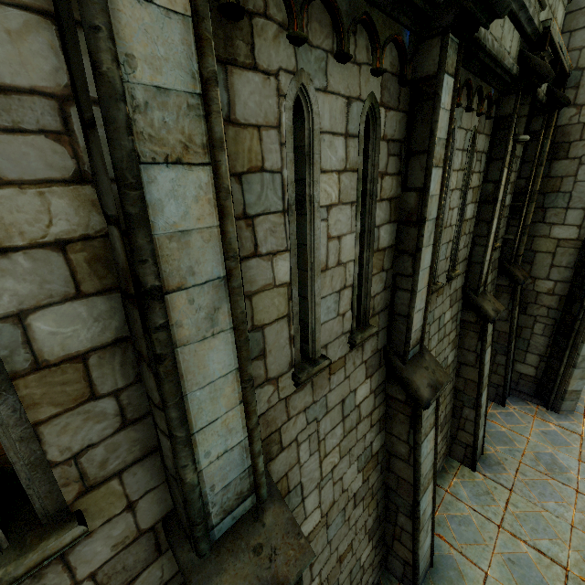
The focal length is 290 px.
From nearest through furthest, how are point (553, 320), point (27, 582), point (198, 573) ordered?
point (27, 582) → point (198, 573) → point (553, 320)

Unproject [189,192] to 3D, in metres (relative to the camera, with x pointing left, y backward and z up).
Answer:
(0.52, -1.48, 0.51)

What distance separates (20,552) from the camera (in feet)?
5.03

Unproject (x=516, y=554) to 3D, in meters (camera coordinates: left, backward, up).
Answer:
(-4.54, -5.91, -5.29)

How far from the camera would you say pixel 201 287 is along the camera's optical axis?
5.41 ft

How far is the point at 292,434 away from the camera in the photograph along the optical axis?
3082 mm

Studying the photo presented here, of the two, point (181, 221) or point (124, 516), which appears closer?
point (181, 221)

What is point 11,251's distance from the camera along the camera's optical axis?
50.3 inches

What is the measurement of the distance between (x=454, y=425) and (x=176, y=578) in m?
7.49

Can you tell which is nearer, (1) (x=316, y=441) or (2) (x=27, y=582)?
(2) (x=27, y=582)

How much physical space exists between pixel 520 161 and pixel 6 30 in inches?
395

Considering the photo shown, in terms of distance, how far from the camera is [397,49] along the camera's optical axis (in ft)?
9.43

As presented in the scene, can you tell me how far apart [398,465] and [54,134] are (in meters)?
5.68

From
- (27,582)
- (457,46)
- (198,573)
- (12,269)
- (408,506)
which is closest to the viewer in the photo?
(12,269)

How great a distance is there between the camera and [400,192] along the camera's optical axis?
11.7ft

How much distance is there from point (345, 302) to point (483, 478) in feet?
24.6

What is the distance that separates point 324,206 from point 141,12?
177 cm

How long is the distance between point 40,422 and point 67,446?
0.22m

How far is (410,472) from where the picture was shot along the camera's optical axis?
462 cm

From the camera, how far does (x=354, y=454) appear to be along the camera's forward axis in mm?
4125

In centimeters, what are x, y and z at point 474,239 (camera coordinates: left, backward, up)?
(-385, -617, 111)

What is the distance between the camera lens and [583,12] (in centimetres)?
700

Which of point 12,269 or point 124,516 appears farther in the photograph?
point 124,516
